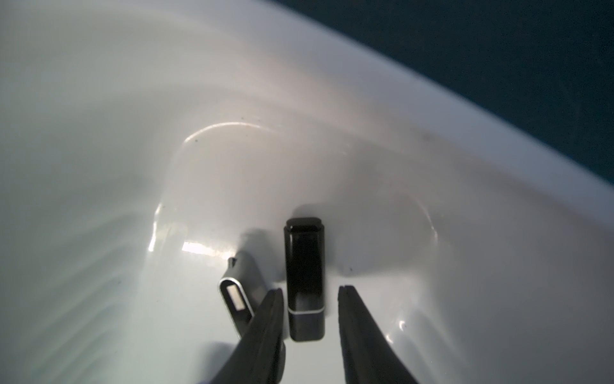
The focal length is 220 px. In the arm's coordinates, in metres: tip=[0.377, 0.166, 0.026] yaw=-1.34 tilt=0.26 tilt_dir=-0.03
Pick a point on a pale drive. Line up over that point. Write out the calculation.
Pale drive: at (237, 292)
Where the gripper would land: (307, 307)
Error right in the picture ≈ -0.028 m
Error up in the picture ≈ 0.013 m
Picture right, in the arm's axes = (cos(yaw), sin(yaw)) = (cos(-1.34), sin(-1.34)) = (0.229, -0.973)
Picture up, in the arm's axes = (-sin(yaw), cos(yaw)) = (0.973, 0.229)
Move = error right × picture right + error up × picture up = -0.028 × (0.229, -0.973) + 0.013 × (0.973, 0.229) = (0.006, 0.030) m
New position = tip + move = (0.377, 0.166) + (0.006, 0.030) = (0.383, 0.196) m
Distance to move = √(0.006² + 0.030²) = 0.031 m
Lined up before moving (within 0.02 m)? 0.031 ≥ 0.02, so no
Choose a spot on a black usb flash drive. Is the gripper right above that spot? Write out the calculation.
Black usb flash drive: at (305, 266)
Where the gripper would land: (307, 307)
Error right in the picture ≈ -0.001 m
Error up in the picture ≈ 0.021 m
Picture right, in the arm's axes = (cos(yaw), sin(yaw)) = (cos(-1.34), sin(-1.34)) = (0.229, -0.973)
Picture up, in the arm's axes = (-sin(yaw), cos(yaw)) = (0.973, 0.229)
Move = error right × picture right + error up × picture up = -0.001 × (0.229, -0.973) + 0.021 × (0.973, 0.229) = (0.020, 0.006) m
New position = tip + move = (0.377, 0.166) + (0.020, 0.006) = (0.397, 0.172) m
Distance to move = √(0.020² + 0.006²) = 0.021 m
Lined up (within 0.02 m)? 0.021 ≥ 0.02, so no
